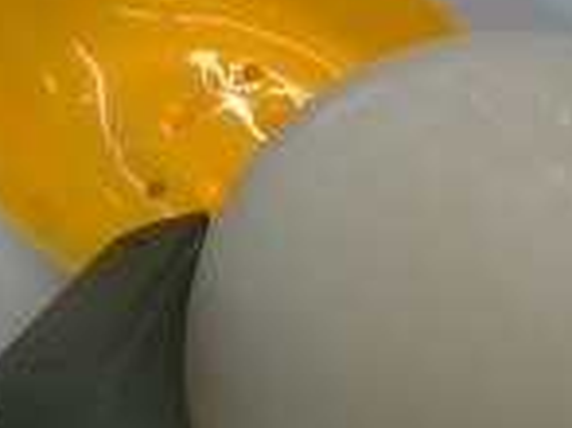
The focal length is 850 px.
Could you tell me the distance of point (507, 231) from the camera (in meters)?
0.073

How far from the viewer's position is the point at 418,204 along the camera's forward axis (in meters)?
0.075

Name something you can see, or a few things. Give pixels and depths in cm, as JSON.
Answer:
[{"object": "ball", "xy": [515, 352], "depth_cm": 7.2}, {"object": "bowl", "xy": [114, 110], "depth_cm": 18.9}]

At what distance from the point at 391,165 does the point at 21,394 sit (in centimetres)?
3.6

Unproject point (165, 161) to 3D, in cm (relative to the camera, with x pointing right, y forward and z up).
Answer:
(-2.4, 18.5, 1.1)

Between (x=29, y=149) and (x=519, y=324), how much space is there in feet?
0.430

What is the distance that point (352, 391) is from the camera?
0.076 meters

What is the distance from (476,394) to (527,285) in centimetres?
1.1

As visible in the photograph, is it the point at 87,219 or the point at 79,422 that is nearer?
the point at 79,422

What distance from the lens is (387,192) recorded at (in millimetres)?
76

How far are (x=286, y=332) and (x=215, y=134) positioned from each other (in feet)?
0.359

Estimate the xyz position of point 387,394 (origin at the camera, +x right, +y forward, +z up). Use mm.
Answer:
(9, 75, -16)

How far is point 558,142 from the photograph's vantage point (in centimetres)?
7.4

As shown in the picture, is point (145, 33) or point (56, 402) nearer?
point (56, 402)

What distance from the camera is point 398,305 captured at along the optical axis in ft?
0.245

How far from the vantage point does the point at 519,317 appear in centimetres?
7.2

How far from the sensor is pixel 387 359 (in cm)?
7.5
